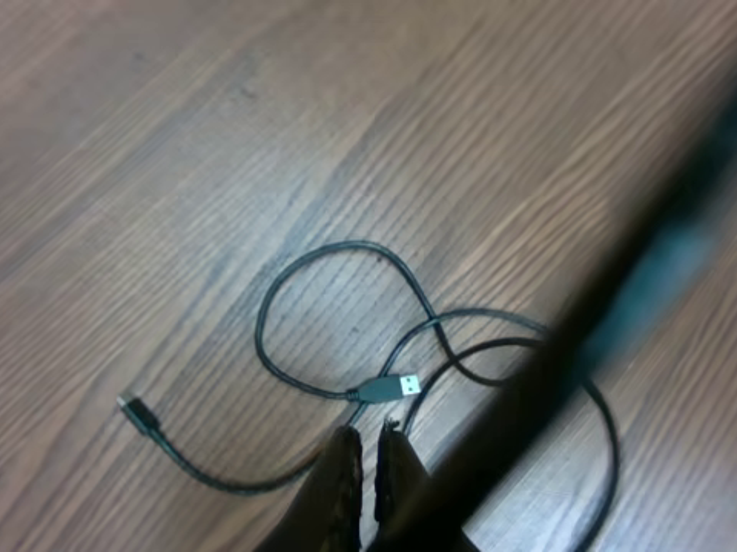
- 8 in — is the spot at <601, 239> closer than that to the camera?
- No
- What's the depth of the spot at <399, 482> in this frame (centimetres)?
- It's roughly 7.1 cm from the lens.
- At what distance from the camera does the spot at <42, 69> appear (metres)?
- Approximately 0.332 m.
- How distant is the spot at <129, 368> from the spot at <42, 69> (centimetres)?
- ~20.7 cm
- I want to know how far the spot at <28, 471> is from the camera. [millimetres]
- Looks like 298 mm.
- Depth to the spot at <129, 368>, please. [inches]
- It's roughly 12.3 in from the lens.
